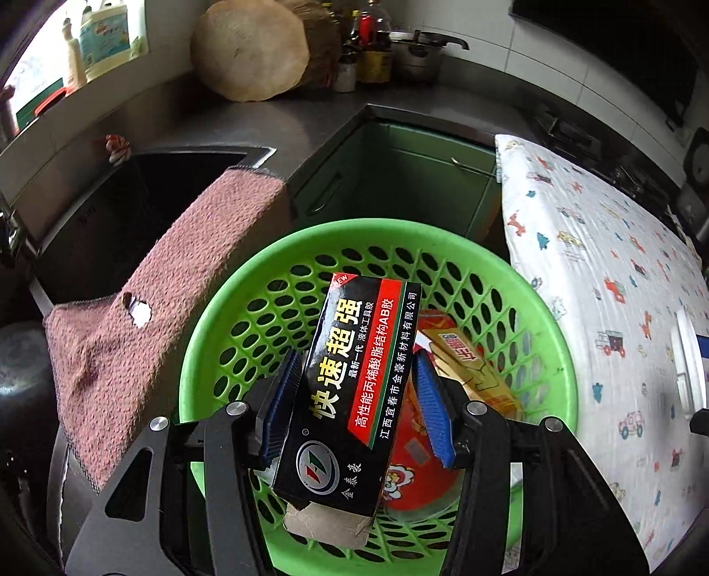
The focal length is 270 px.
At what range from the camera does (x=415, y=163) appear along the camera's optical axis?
23.65 inches

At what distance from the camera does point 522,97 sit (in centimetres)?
70.8

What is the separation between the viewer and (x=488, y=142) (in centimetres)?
49.6

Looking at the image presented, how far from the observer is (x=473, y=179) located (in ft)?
1.91

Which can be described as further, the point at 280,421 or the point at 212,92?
the point at 212,92

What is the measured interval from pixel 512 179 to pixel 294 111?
1.423 feet

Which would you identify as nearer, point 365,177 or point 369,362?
point 369,362

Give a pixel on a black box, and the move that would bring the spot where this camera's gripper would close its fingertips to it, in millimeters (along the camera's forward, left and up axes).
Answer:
[350, 390], offset (-25, 2, -7)

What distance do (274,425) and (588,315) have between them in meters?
0.28

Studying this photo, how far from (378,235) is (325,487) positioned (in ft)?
0.62

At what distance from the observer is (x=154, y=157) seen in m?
0.38

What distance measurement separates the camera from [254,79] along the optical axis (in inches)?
18.54

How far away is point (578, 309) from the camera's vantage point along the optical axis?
199mm

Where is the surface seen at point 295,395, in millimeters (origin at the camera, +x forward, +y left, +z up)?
(106, 26, -46)

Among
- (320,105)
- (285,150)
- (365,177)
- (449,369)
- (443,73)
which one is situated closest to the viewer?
(449,369)

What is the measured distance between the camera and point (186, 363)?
143mm

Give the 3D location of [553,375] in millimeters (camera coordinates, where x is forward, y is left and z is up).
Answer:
(158, -147, -67)
